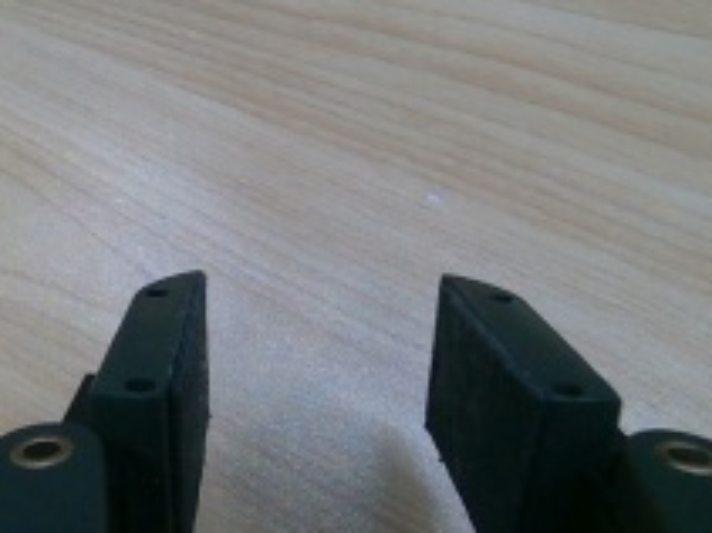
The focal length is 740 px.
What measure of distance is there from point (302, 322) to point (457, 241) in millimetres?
34

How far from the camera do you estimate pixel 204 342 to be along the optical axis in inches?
4.05

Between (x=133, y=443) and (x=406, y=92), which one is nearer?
(x=133, y=443)

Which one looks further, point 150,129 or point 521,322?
point 150,129

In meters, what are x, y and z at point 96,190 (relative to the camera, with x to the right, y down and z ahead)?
(-0.051, -0.015, 0.140)

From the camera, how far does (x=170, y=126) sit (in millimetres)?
151

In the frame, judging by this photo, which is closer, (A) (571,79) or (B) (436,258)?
(B) (436,258)

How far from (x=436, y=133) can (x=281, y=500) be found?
8.3 centimetres

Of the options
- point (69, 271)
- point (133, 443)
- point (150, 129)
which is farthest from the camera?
point (150, 129)

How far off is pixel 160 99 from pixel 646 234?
0.101m

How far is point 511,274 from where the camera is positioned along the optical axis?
0.456 ft

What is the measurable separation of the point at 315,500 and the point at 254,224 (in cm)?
5.4

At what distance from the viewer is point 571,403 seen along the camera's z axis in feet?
0.234

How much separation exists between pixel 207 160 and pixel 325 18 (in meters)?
0.050

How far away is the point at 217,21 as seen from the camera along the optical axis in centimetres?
17.0

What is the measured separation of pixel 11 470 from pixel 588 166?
0.416 ft

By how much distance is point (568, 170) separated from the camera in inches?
6.08

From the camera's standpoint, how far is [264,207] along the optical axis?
14.2 centimetres

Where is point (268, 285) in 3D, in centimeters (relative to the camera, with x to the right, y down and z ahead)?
(-1.6, 0.3, 13.2)

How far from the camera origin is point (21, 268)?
0.129 metres

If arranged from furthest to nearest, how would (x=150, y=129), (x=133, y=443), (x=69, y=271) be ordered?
(x=150, y=129)
(x=69, y=271)
(x=133, y=443)

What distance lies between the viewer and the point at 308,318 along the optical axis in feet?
0.425

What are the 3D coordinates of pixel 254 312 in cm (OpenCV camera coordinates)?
(-1.8, 0.8, 12.9)
